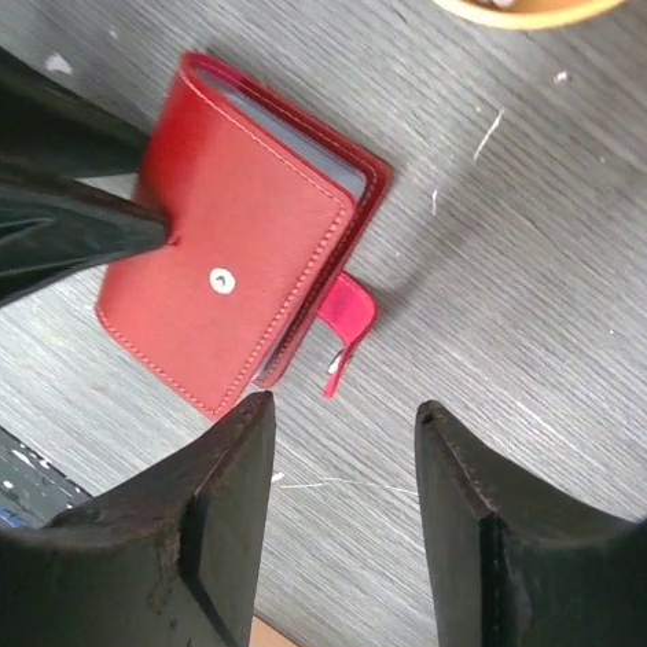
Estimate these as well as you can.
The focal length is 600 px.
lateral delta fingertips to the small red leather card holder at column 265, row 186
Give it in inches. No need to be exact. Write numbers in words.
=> Left: one inch.
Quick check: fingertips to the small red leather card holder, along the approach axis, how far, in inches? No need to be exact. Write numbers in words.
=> Three inches.
